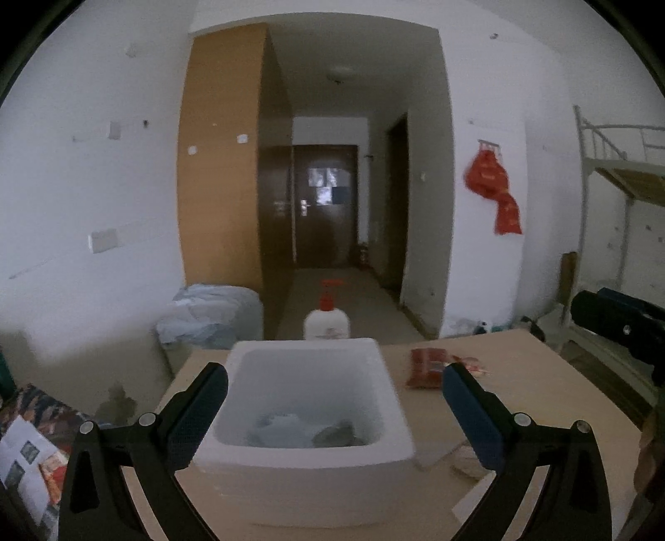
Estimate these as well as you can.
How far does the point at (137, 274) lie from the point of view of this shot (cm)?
about 103.7 cm

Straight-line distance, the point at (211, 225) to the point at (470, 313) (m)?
about 1.919 m

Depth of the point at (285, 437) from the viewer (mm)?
about 251 mm

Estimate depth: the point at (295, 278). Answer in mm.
about 3607 mm

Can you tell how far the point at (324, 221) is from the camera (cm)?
about 390.6 cm

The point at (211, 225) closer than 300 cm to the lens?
yes

